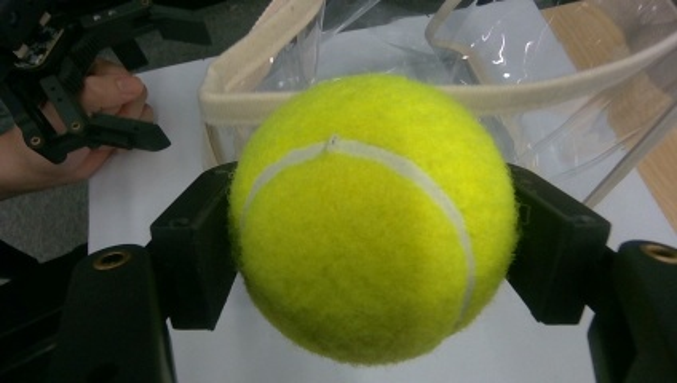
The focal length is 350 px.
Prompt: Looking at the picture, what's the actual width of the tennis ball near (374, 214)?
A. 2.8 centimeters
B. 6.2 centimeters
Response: B

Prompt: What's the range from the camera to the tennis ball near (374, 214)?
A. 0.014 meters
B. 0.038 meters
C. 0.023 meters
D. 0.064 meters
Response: D

